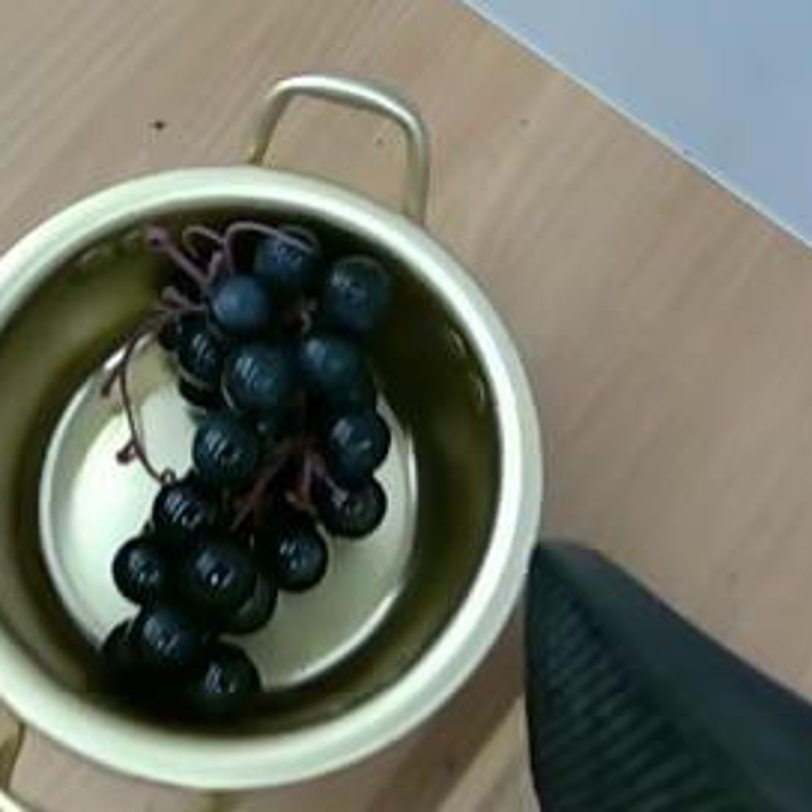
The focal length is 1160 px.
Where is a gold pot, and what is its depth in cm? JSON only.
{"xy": [22, 500], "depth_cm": 35.0}
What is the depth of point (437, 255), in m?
0.327
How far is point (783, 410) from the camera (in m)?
0.395
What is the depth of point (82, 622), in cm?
34.9
